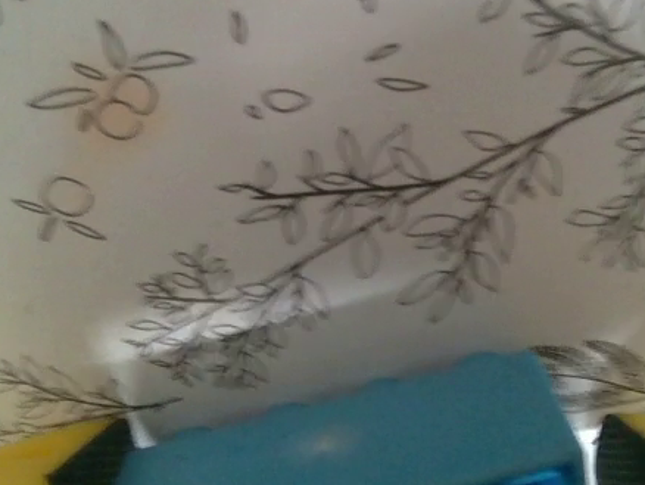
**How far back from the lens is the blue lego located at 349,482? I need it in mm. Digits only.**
69

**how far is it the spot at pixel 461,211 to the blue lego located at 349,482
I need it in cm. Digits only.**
3.7

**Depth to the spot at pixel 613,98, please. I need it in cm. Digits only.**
6.9

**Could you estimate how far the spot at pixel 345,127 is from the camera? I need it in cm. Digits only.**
7.1

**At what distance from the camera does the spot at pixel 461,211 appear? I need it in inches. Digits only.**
3.0

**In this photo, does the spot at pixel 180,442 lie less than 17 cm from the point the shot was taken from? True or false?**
True.

